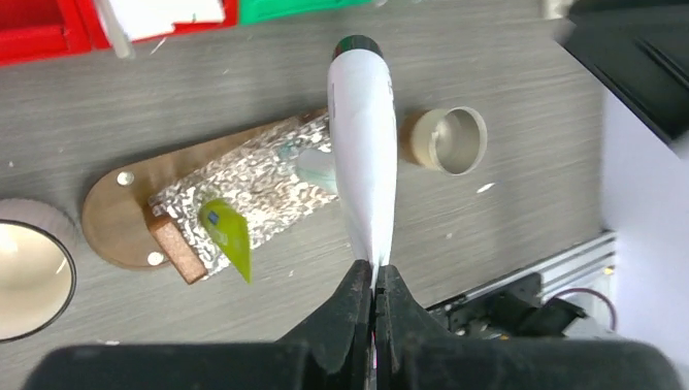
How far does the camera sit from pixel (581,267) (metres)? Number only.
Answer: 0.784
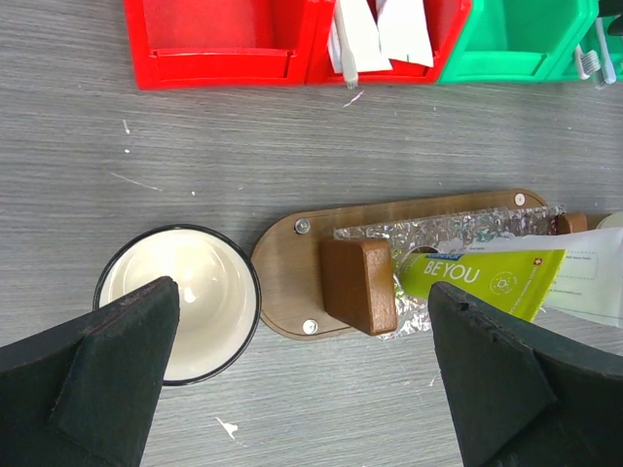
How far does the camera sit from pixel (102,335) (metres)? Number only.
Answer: 0.093
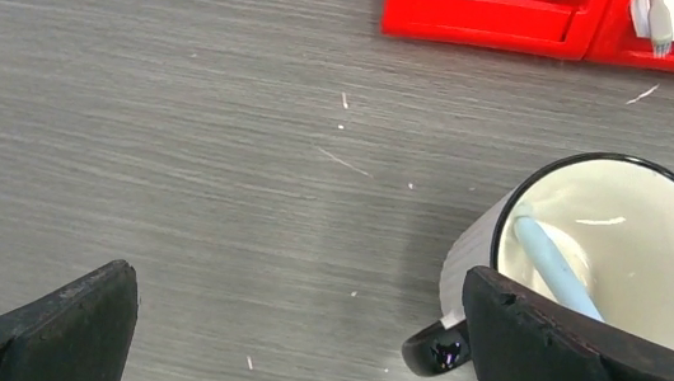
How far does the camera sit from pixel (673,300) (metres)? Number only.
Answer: 0.222
